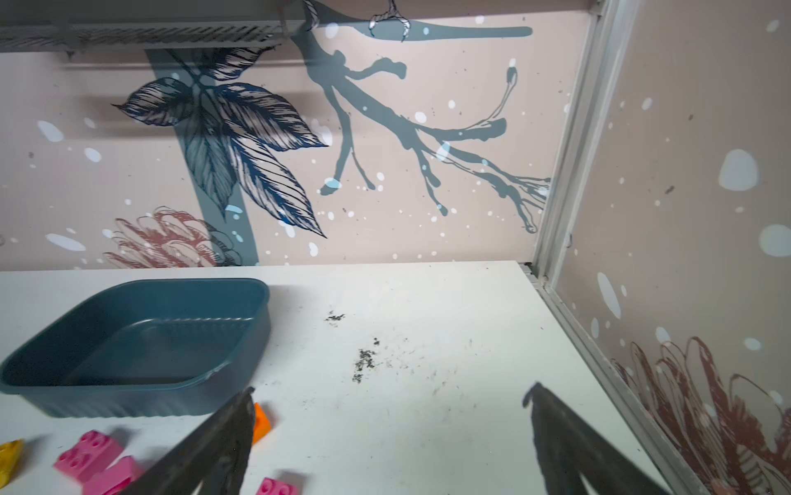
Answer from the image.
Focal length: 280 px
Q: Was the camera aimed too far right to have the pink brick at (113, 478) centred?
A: yes
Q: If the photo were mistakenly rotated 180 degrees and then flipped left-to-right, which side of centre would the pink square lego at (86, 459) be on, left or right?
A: left
